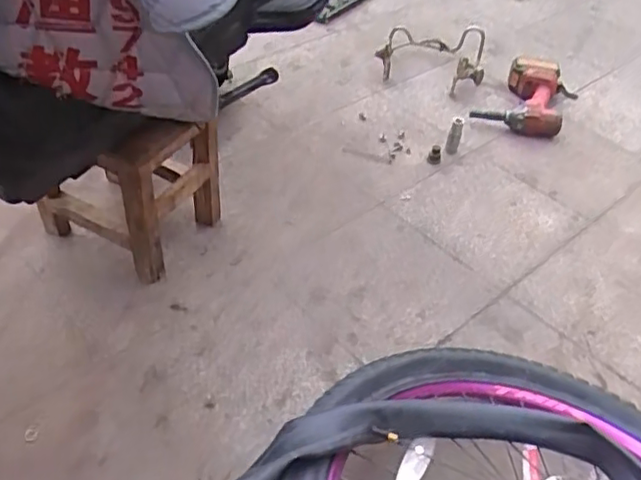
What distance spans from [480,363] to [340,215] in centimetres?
44.0

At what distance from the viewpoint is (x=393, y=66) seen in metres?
1.668

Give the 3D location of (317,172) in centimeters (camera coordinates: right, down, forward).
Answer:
(-0.6, -14.2, 133.9)

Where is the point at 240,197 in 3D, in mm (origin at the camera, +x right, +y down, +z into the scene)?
(-158, -84, 1251)

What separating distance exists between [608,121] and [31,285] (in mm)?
1345

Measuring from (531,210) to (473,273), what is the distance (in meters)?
0.245

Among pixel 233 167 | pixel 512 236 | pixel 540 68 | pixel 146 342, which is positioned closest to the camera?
pixel 146 342

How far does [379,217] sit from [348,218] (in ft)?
0.207

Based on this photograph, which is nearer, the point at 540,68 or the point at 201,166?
the point at 201,166

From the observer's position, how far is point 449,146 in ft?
4.687

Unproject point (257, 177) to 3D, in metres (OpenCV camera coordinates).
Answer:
(-0.129, -0.128, 1.303)

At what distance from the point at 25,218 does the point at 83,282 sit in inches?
7.01

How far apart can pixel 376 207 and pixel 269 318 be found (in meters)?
0.357

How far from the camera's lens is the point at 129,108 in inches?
29.59

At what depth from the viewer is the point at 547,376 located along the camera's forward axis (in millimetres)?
915

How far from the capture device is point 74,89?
0.701m

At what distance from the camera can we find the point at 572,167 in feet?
4.650

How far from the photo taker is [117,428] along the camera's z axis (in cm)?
91.2

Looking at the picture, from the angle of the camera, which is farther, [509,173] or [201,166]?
[509,173]

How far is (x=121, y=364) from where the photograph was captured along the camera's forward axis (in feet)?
3.146

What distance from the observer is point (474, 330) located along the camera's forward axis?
41.84 inches

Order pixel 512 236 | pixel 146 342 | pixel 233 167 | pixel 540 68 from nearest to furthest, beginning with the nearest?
pixel 146 342 → pixel 512 236 → pixel 233 167 → pixel 540 68
